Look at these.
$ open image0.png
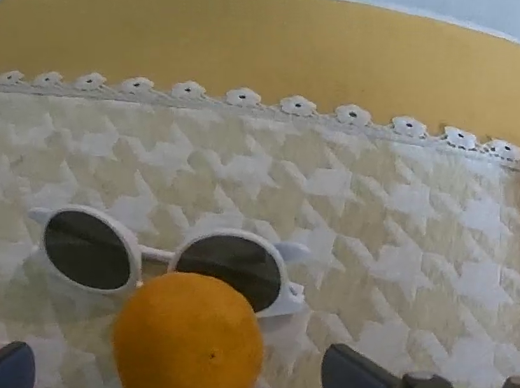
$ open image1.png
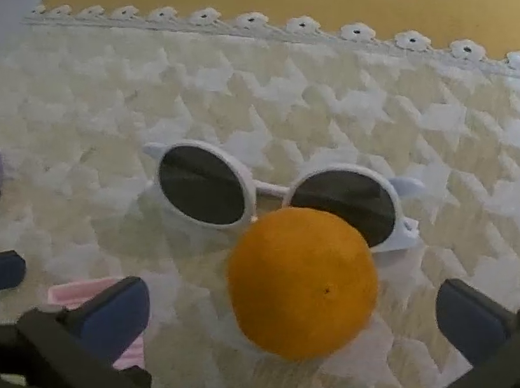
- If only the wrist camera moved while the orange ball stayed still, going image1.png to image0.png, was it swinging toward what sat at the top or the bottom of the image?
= the top
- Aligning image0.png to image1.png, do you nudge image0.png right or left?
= right
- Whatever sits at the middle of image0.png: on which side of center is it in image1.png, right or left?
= right
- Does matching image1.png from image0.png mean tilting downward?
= yes
